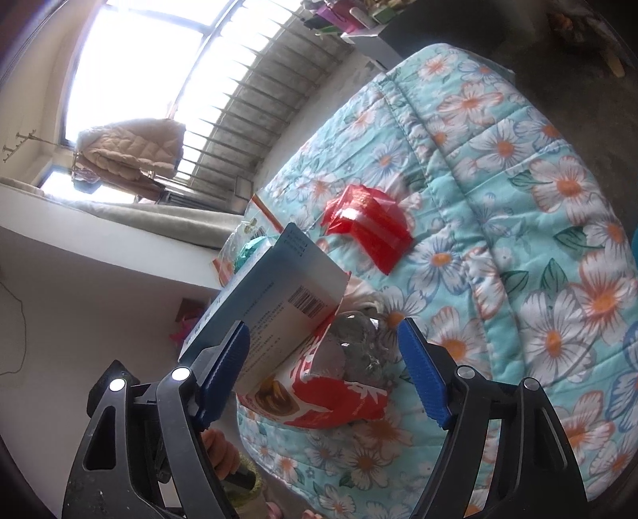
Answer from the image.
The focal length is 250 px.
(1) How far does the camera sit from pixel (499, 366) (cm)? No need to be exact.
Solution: Estimated at 13 centimetres.
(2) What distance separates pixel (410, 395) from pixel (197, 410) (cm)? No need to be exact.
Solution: Roughly 17 centimetres in a straight line.
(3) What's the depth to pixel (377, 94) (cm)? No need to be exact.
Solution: 29 centimetres.
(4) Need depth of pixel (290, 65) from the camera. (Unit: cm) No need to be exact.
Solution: 153 centimetres or so.
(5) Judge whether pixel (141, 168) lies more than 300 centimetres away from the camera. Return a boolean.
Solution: False
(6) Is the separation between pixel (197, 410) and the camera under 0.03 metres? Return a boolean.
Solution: False
